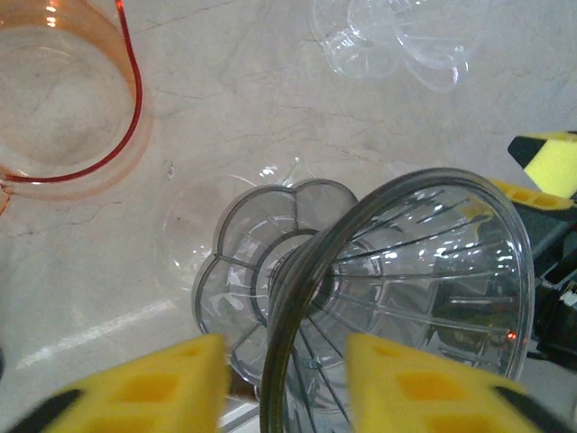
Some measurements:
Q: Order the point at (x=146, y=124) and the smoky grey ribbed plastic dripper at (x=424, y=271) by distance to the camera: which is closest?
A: The smoky grey ribbed plastic dripper at (x=424, y=271)
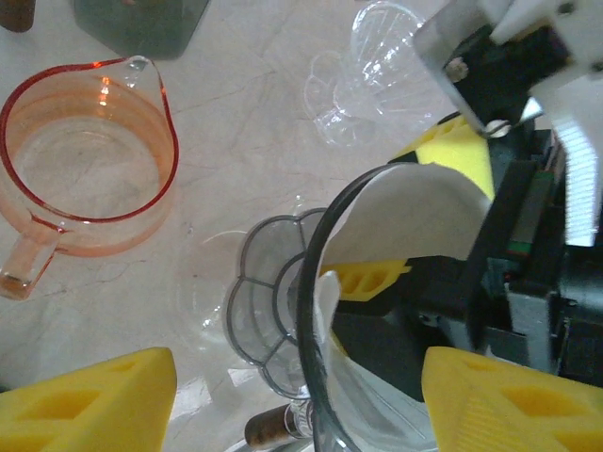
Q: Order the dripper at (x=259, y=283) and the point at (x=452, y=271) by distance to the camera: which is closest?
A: The point at (x=452, y=271)
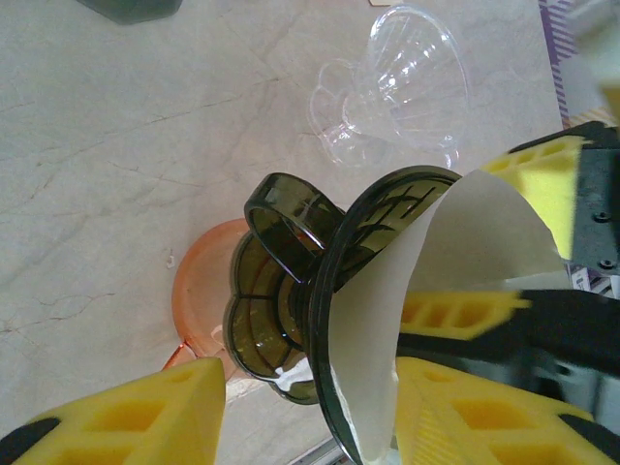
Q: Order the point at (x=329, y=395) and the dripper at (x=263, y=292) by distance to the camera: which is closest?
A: The point at (x=329, y=395)
